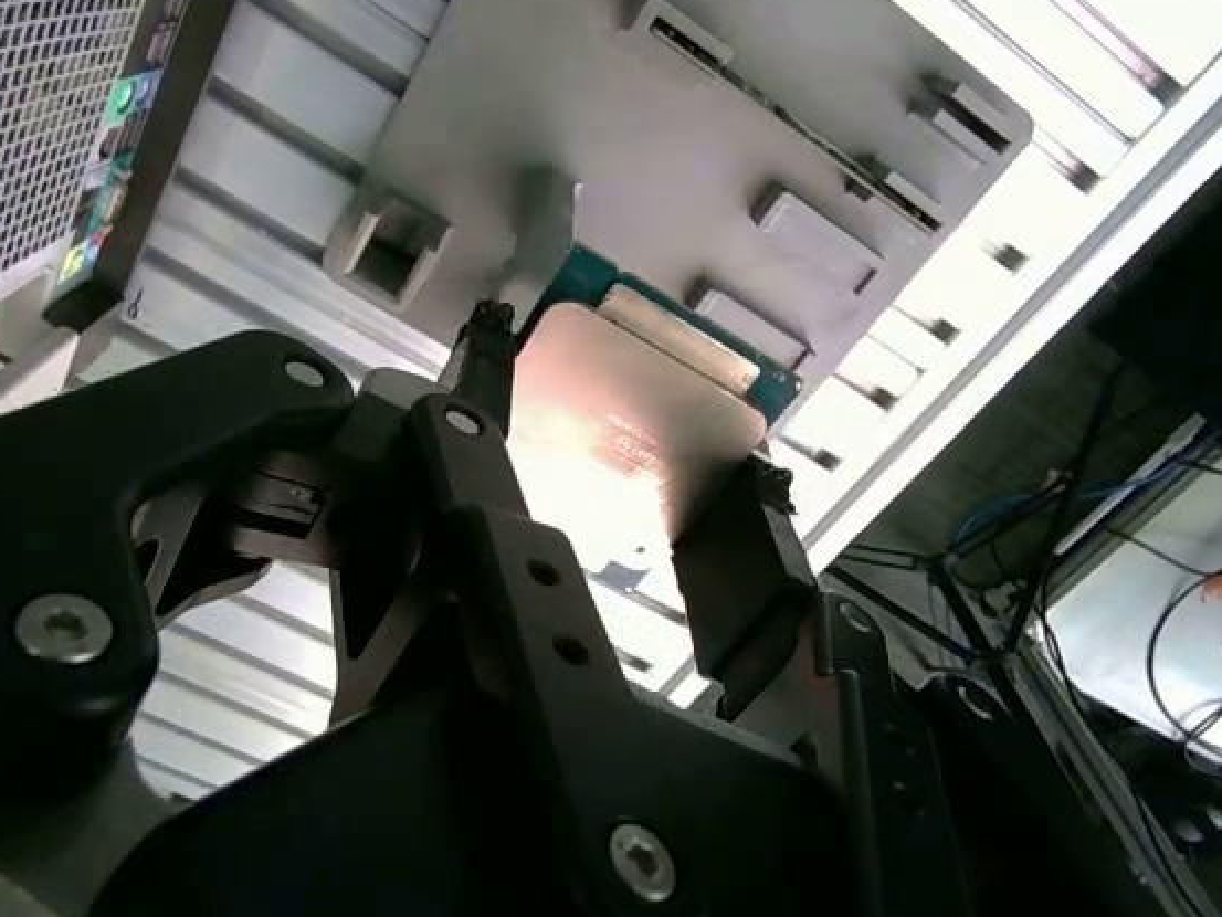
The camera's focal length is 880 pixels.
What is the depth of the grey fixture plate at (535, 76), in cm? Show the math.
Actual span: about 24.0 cm
Opposite edges: (387, 124), (982, 193)
Span in pixels = sqrt((982 - 387)^2 + (193 - 124)^2) = 599 px
Depth = focal length * actual span / span in pixels = 880 * 24.0 / 599 = 35.3 cm
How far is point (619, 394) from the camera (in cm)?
14.0
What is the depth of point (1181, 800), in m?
1.72
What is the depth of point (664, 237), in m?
0.37
